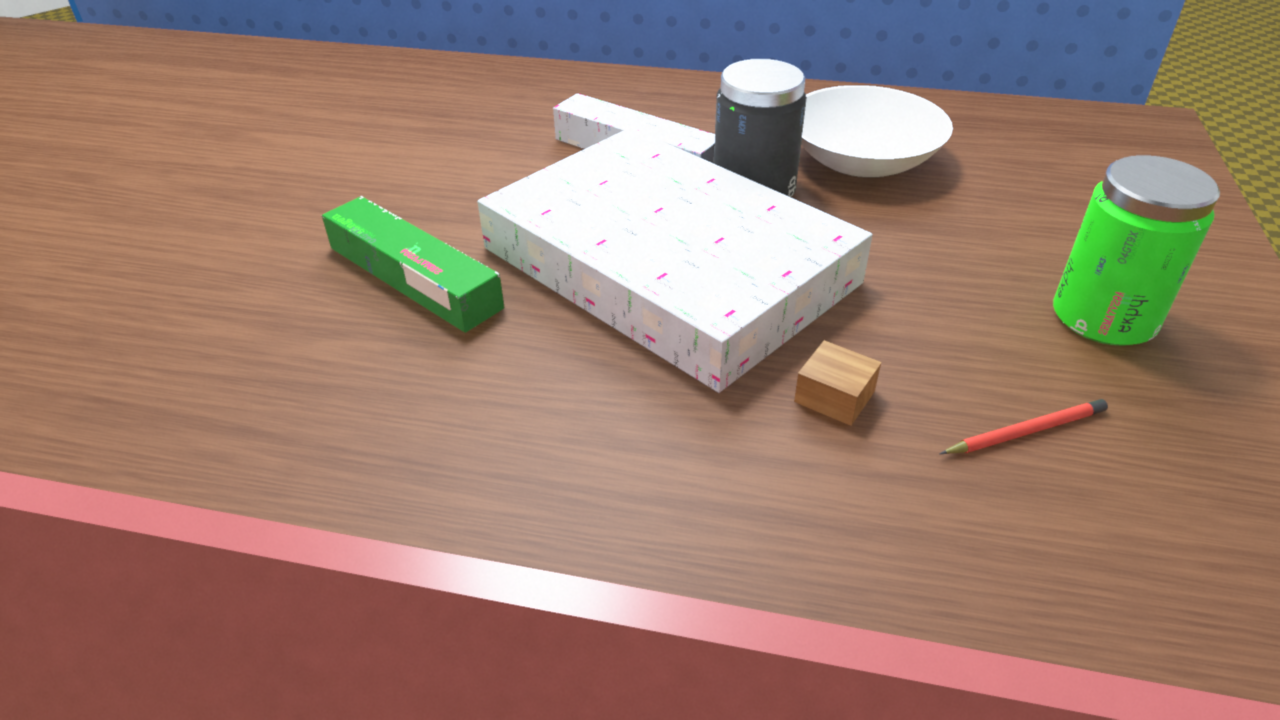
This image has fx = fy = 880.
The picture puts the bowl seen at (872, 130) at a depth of 96.0 cm.
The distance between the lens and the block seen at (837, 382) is 62.5 cm.
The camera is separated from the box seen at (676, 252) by 71.2 cm.
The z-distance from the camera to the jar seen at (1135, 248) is 63.6 cm.
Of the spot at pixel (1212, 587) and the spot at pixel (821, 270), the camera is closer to the spot at pixel (1212, 587).
